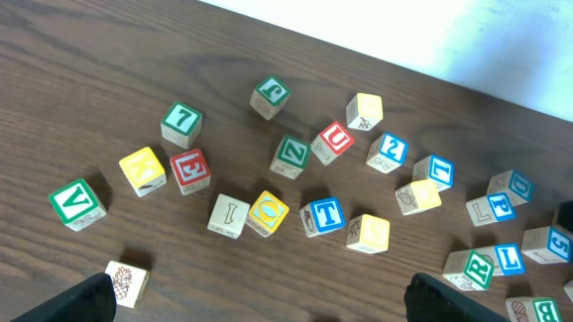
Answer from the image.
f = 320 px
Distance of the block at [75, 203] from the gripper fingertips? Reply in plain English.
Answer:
Distance from the claw tips to the block at [75, 203] is estimated at 22.6 centimeters.
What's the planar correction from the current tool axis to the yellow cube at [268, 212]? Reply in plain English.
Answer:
The sideways and vertical offset from the gripper's axis to the yellow cube at [268, 212] is 0.9 centimeters right and 8.6 centimeters down.
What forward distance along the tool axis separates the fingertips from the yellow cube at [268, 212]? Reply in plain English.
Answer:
The approach-axis offset between the TCP and the yellow cube at [268, 212] is 18.2 centimeters.
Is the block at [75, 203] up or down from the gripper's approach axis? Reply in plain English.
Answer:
To aim directly at the block at [75, 203], the end effector must shift, in its own frame, down.
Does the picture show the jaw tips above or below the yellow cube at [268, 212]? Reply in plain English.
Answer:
The jaw tips appear below the yellow cube at [268, 212] in the picture.
